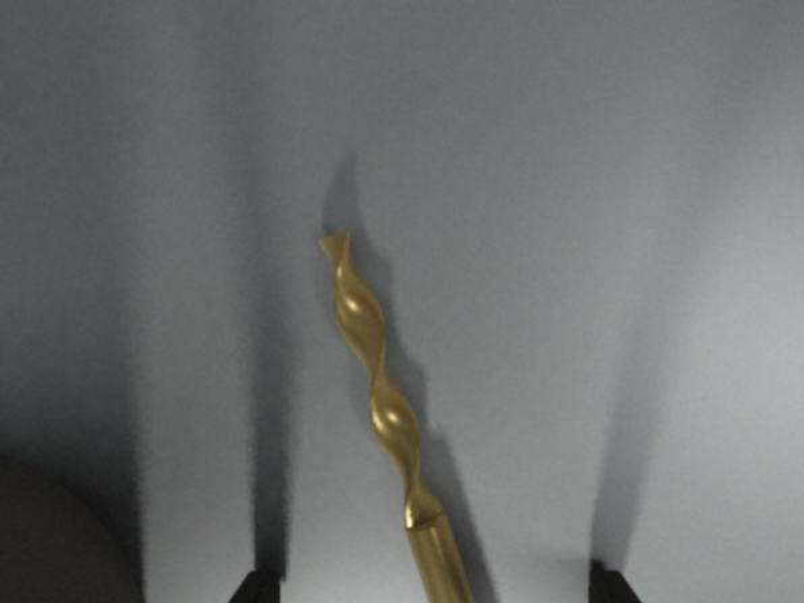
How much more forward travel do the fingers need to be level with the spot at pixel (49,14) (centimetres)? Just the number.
0.7
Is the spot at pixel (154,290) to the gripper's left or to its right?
left
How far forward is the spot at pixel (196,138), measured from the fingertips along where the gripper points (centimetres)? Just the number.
0.6
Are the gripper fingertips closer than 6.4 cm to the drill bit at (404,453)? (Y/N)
Y
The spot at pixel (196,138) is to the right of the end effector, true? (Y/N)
N
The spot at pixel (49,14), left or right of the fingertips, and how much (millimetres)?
left 75
